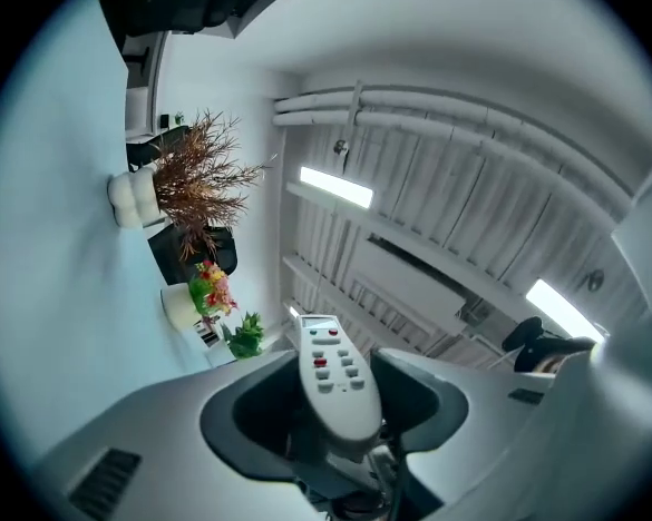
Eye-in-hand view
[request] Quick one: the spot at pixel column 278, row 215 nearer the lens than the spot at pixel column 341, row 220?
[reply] Nope.
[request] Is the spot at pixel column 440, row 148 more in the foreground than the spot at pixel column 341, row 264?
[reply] Yep.
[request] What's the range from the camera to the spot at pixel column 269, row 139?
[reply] 2.61 m.
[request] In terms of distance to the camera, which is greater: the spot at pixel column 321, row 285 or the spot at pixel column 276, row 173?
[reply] The spot at pixel column 321, row 285.
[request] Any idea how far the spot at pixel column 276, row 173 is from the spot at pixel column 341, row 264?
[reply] 2.25 m.
